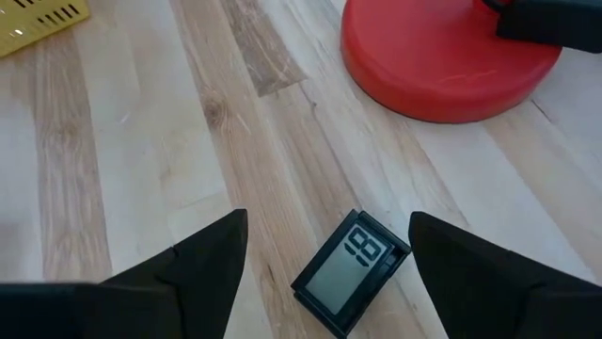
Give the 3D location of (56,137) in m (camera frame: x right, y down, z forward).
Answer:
(-0.195, -0.028, 0.241)

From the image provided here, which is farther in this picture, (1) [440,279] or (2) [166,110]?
(2) [166,110]

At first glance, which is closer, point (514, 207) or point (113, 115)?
point (514, 207)

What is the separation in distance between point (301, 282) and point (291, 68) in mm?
157

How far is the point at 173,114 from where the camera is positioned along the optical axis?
236 mm

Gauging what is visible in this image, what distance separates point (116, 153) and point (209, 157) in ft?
0.244

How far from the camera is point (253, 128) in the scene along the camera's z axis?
223 mm

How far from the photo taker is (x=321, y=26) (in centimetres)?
25.0

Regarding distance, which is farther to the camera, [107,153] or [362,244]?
[107,153]

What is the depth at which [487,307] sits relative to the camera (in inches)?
2.69

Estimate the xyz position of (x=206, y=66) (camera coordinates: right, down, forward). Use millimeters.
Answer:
(-78, -86, 249)

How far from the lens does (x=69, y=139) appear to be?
23.9 centimetres

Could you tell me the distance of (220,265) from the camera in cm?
8.0

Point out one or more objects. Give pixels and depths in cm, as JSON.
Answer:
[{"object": "small black timer", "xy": [352, 271], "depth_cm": 16.9}]

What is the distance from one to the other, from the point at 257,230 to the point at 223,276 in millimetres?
113

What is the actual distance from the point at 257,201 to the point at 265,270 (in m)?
0.044

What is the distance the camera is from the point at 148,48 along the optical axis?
0.264 meters

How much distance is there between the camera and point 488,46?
192mm
